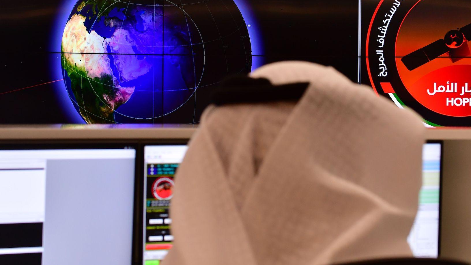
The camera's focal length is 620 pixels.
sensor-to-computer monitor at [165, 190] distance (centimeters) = 111.5
